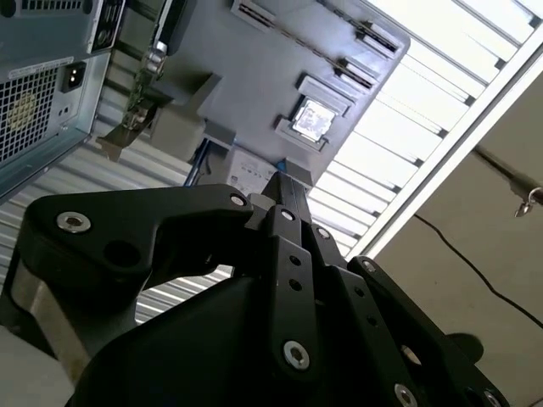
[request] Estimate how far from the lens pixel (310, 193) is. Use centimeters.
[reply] 40.1 cm
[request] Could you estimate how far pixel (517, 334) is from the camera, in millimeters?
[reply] 1785 mm
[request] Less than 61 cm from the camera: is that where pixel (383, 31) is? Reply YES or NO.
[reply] YES
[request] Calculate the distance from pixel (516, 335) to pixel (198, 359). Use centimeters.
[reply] 229.1 cm
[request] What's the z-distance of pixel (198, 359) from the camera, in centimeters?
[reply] 6.0 cm
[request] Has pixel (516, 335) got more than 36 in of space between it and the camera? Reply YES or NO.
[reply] YES
